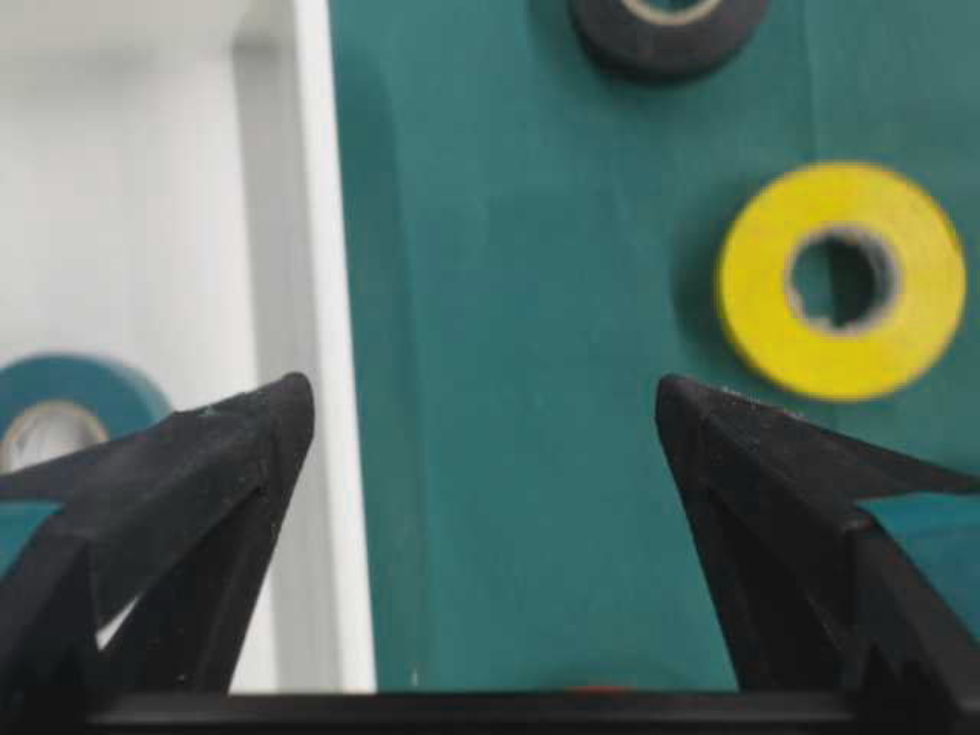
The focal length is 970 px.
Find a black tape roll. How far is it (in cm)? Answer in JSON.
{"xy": [648, 42], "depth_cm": 31.0}
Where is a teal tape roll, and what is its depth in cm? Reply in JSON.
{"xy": [63, 401], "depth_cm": 31.7}
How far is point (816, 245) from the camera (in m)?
0.323
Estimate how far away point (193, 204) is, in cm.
33.7
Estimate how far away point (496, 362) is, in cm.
32.9
